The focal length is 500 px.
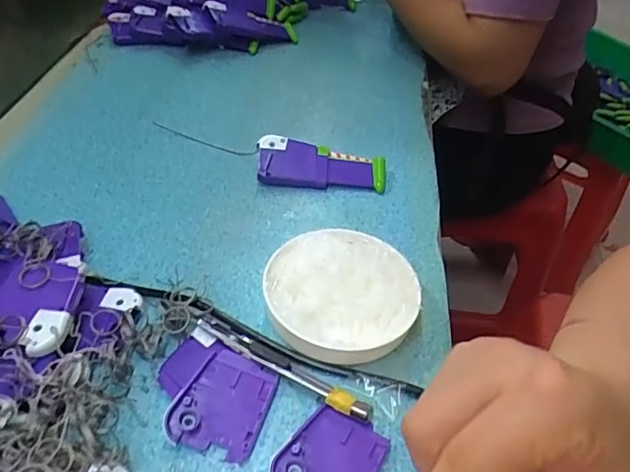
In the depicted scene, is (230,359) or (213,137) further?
(213,137)

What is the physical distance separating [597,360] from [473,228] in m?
0.661

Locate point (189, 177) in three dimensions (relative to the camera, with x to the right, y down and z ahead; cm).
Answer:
(-11.5, -5.4, 46.2)

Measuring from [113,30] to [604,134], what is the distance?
0.844 meters

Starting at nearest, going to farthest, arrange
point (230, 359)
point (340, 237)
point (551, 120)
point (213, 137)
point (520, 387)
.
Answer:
1. point (520, 387)
2. point (230, 359)
3. point (340, 237)
4. point (213, 137)
5. point (551, 120)

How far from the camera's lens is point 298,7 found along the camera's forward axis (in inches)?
28.07

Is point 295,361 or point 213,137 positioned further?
point 213,137

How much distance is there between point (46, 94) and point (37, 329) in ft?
1.174

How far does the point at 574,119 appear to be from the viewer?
0.825 meters

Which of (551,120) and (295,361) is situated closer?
(295,361)

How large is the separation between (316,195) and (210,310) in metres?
0.156

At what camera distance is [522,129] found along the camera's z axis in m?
0.727

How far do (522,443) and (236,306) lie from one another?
0.235 metres

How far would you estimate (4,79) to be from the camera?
144.6 cm

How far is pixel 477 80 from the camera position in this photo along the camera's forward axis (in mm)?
655

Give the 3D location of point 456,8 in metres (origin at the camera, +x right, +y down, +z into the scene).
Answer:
(0.166, -0.266, 0.586)

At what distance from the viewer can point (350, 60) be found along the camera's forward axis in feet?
2.108

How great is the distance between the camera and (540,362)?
18.1 centimetres

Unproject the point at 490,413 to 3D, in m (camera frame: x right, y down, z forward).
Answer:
(0.061, 0.061, 0.173)

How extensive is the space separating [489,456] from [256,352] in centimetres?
18.4

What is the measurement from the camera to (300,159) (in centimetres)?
46.4

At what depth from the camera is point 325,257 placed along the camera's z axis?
36.6 centimetres

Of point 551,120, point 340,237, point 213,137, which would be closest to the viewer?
point 340,237
